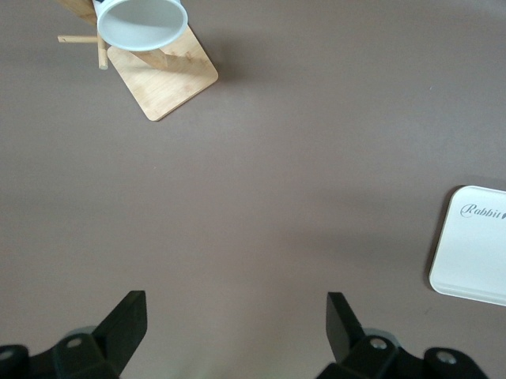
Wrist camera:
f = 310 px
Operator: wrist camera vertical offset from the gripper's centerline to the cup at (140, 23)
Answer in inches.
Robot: Go 9.1 inches up.
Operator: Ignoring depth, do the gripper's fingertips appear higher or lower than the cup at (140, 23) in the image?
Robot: The gripper's fingertips are lower in the image.
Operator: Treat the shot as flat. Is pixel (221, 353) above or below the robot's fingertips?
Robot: Pixel (221, 353) appears below the robot's fingertips in the shot.
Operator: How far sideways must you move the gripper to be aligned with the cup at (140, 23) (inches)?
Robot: 4.5 inches left.
